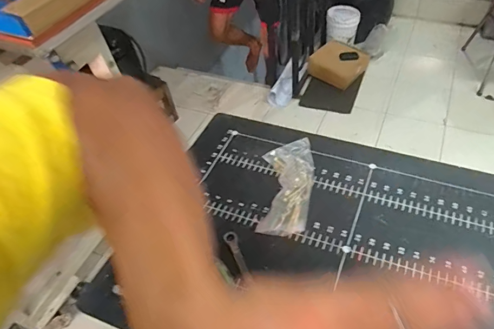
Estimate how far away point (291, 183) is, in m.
0.53
